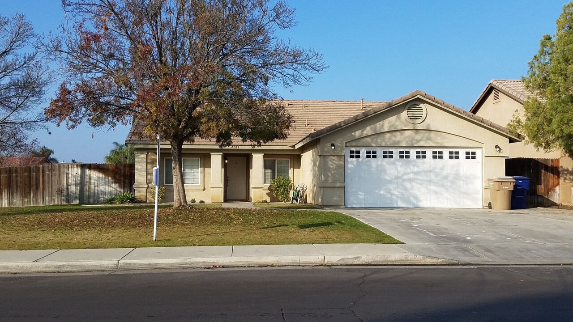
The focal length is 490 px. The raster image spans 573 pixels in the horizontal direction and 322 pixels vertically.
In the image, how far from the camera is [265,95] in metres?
15.6

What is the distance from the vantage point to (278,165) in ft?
79.1

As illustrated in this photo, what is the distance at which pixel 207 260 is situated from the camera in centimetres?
968

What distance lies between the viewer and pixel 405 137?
65.4 feet

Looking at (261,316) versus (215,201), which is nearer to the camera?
(261,316)

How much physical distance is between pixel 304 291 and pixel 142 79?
29.2ft

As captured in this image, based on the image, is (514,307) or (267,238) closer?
(514,307)

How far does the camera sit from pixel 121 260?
9453 millimetres

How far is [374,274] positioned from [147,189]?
15.9 metres

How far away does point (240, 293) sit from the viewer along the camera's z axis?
24.4 ft

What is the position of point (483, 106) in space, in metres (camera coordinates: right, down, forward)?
(11.83, -3.29, 29.11)

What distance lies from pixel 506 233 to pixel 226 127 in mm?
8313

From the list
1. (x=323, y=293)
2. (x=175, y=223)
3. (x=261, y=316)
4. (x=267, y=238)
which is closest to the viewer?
(x=261, y=316)

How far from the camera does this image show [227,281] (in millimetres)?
8297

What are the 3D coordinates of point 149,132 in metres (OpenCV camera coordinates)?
(-3.87, -0.81, 13.70)

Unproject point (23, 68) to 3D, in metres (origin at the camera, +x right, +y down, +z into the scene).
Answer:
(-9.89, -3.49, 18.22)

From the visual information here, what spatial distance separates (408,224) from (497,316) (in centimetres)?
844

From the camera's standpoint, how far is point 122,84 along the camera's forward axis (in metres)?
13.9

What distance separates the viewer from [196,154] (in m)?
23.4

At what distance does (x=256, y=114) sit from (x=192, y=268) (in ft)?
21.8

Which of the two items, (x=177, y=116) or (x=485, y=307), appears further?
(x=177, y=116)

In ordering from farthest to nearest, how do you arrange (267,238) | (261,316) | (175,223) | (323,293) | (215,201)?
(215,201) → (175,223) → (267,238) → (323,293) → (261,316)

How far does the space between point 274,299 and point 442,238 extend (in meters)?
6.85
